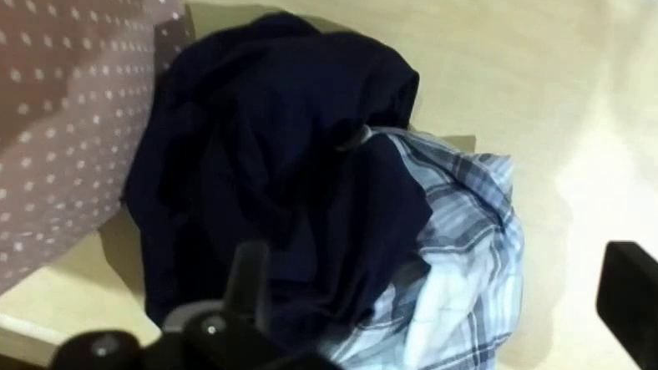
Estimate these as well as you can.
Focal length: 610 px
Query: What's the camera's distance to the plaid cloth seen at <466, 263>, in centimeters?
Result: 45.4cm
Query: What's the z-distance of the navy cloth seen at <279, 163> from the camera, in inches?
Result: 16.6in
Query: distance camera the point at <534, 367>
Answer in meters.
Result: 0.607m
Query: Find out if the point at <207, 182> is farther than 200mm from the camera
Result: yes
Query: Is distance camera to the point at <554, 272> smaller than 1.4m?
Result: yes
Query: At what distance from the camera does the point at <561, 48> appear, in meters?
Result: 0.551m
